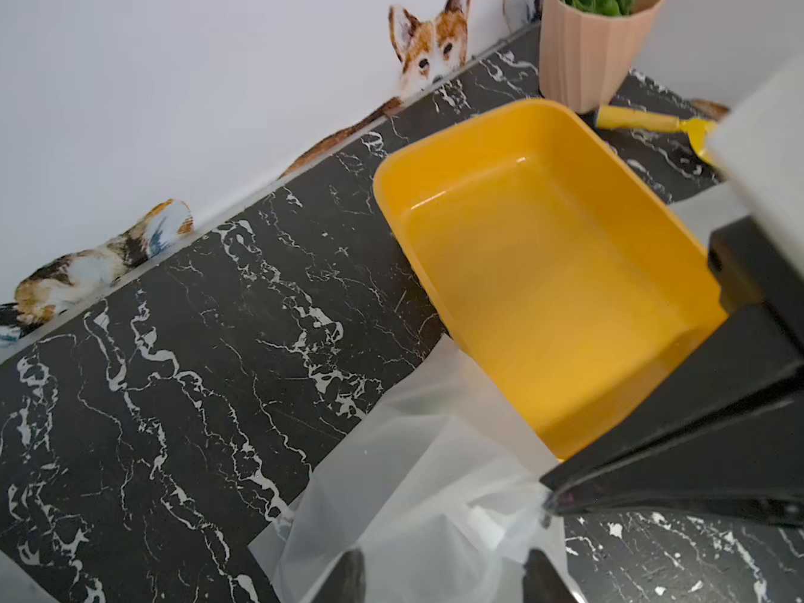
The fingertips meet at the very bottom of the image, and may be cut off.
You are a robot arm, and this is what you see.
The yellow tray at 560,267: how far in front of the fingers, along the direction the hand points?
37.0 cm in the pointing direction.
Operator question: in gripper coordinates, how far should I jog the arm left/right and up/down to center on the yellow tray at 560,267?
Shift 12.7 cm right and 4.2 cm down.
